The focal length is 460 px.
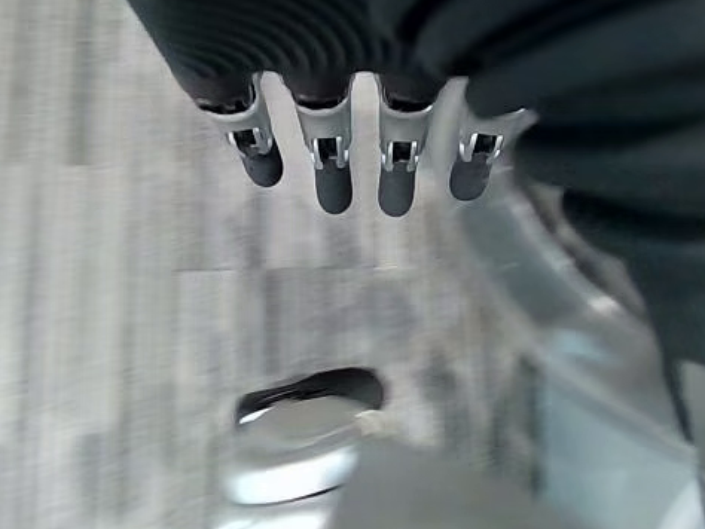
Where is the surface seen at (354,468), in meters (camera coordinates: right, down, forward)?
(0.002, 0.114, 0.261)

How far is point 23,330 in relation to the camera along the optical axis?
0.52 meters

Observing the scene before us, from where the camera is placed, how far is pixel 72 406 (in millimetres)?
521

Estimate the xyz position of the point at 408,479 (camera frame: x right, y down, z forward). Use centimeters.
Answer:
(2.8, 10.7, 23.3)

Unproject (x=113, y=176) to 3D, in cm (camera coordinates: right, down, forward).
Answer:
(-27.8, -10.4, 56.0)

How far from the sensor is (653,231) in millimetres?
73

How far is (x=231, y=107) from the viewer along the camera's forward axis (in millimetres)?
117

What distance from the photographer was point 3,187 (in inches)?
21.05

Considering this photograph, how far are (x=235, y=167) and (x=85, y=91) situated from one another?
0.634 ft

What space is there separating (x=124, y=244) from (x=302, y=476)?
0.39 m

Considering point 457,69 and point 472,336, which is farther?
point 472,336

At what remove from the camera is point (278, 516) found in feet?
0.92

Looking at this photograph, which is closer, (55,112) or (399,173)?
(399,173)

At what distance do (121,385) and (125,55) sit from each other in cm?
38.9

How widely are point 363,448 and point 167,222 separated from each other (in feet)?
1.31

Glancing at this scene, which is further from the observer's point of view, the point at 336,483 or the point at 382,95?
the point at 336,483

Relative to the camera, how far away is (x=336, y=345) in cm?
56.7

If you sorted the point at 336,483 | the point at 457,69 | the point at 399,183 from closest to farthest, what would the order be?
1. the point at 457,69
2. the point at 399,183
3. the point at 336,483

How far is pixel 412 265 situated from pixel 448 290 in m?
0.06

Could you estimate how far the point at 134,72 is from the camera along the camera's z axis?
57.4 centimetres

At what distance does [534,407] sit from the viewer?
0.58m

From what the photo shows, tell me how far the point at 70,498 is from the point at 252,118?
0.56 meters

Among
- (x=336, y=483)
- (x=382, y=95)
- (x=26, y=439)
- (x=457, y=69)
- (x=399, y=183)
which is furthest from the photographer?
(x=26, y=439)
